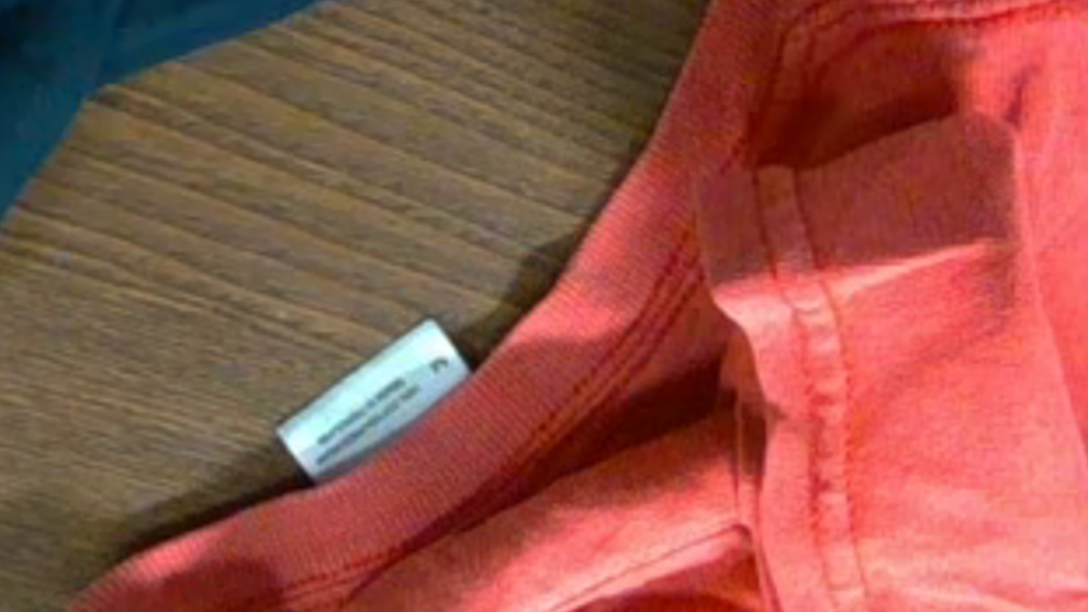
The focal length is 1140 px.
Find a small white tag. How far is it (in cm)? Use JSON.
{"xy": [379, 400], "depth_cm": 19.7}
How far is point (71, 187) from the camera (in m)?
0.18
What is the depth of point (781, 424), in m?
0.18
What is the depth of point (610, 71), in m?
0.19
